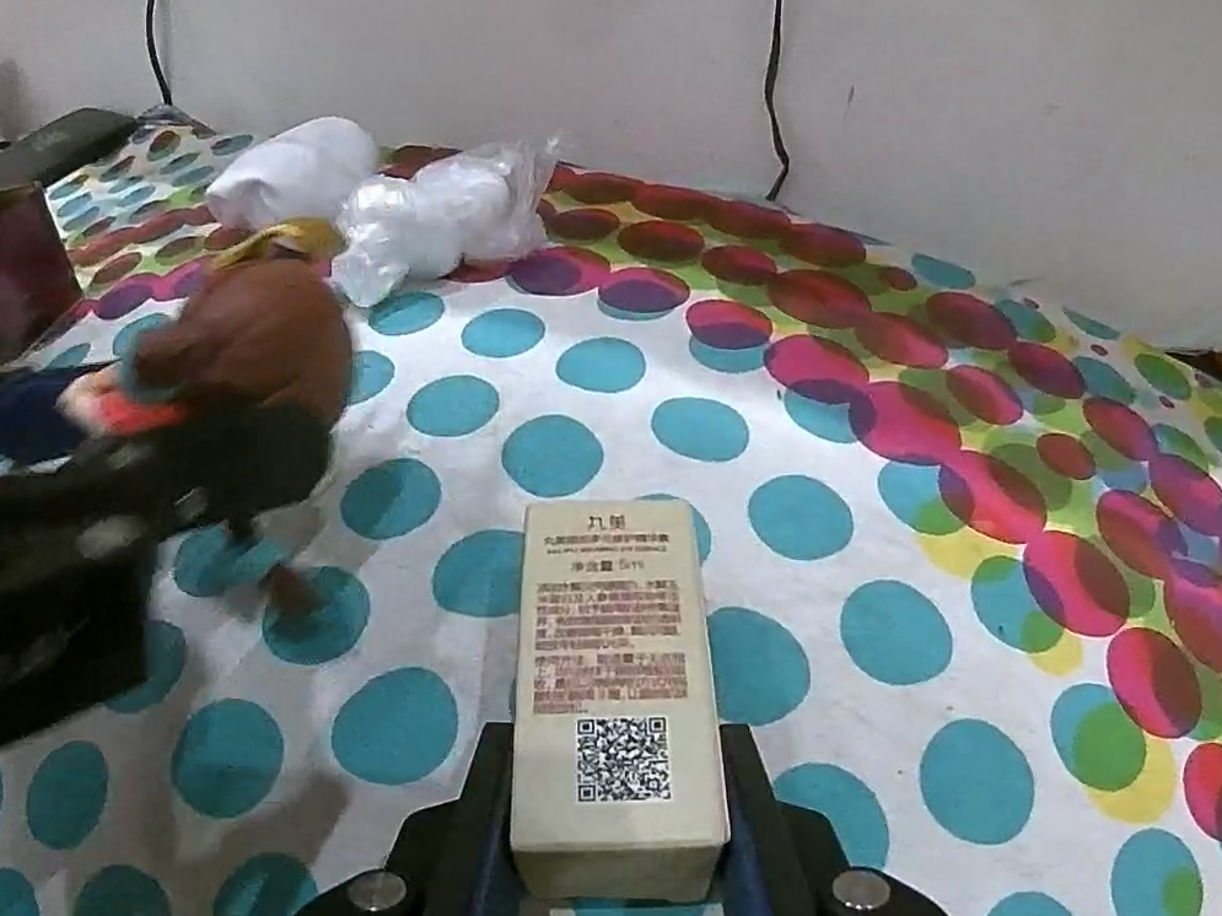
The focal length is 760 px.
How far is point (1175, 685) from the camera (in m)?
0.14
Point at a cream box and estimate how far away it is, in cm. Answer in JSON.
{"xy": [617, 690], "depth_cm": 10.8}
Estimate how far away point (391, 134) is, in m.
0.33
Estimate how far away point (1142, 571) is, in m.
0.15
